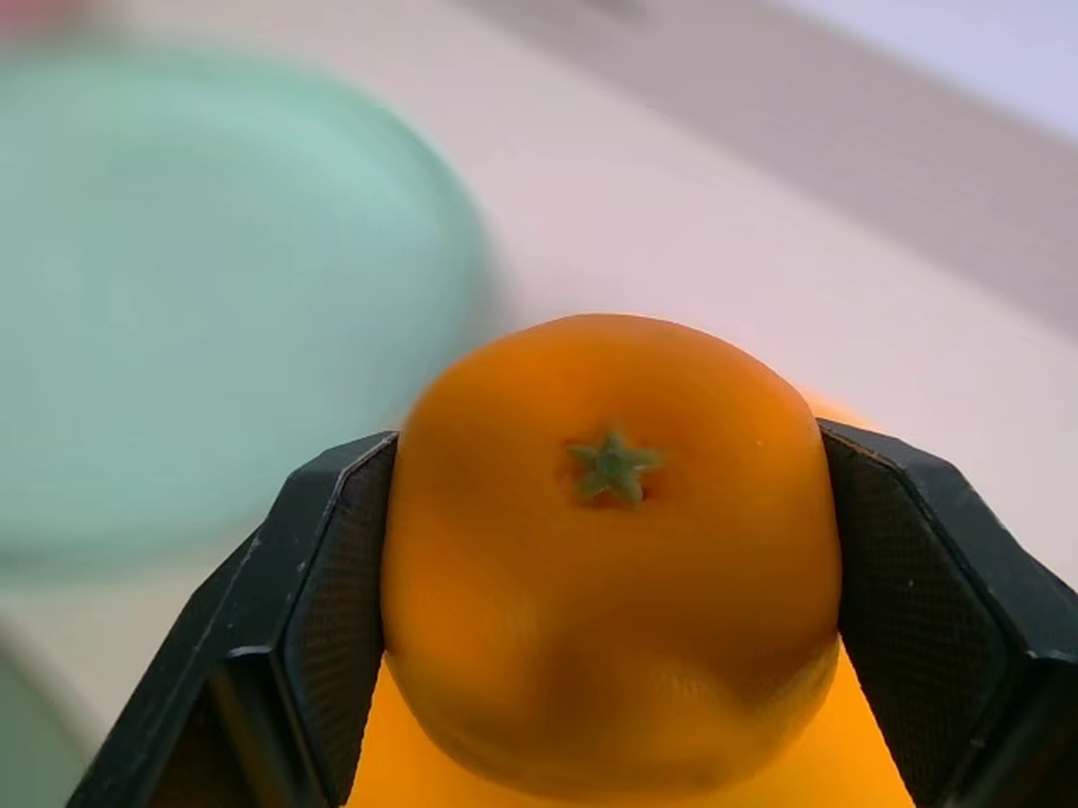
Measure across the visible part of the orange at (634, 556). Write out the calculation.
Physical size ≈ 5.7 cm
Edge pixels: (384, 556), (839, 556)
Size in pixels = 839 - 384 = 455 px
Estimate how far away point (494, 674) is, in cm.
7.3
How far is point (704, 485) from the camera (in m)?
0.078
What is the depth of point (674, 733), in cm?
7.1
